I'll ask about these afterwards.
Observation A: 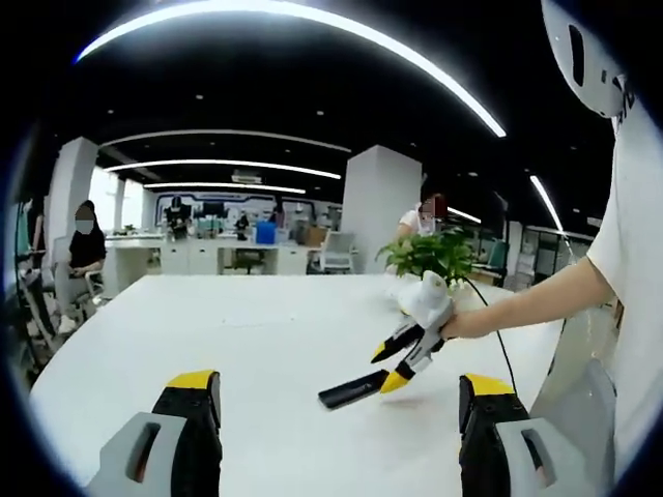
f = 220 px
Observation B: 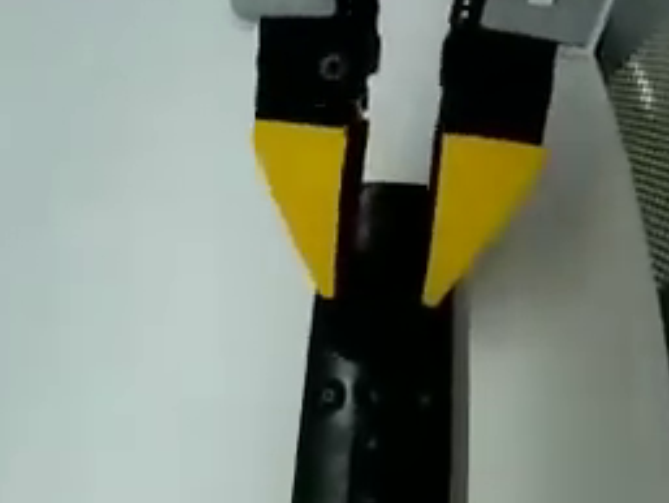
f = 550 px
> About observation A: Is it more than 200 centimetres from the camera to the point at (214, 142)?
yep
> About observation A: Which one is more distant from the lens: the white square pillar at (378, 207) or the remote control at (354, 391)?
the white square pillar
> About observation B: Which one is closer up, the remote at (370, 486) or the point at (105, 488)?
the remote at (370, 486)
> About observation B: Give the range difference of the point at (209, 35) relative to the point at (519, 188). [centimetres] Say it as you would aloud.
thirteen centimetres
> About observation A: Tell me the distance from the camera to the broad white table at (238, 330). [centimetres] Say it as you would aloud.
fifty centimetres
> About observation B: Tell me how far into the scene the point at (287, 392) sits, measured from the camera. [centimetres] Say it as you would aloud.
fifteen centimetres
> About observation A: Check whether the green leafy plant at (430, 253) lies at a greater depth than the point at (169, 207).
nope
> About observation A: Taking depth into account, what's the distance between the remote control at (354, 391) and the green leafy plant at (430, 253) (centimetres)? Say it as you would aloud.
fifty-six centimetres
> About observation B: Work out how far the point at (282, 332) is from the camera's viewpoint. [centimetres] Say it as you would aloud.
sixteen centimetres
